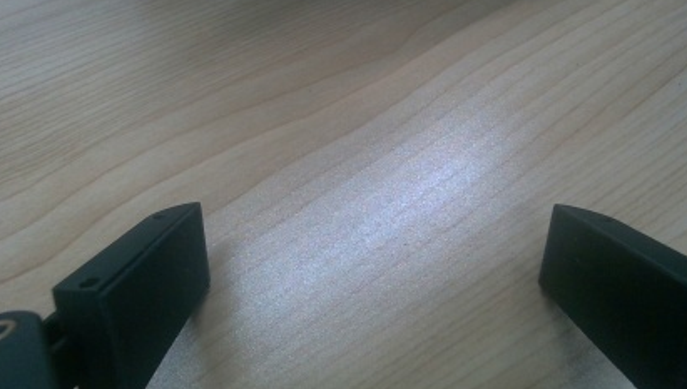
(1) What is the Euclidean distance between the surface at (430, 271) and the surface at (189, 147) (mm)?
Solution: About 122 millimetres.
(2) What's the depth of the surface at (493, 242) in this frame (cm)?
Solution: About 14.9 centimetres.
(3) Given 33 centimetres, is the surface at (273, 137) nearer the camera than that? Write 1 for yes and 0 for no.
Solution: 1
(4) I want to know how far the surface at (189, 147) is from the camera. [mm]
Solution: About 171 millimetres.
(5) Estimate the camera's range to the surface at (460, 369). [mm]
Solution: About 127 millimetres.
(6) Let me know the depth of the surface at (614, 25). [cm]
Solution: About 20.7 centimetres.
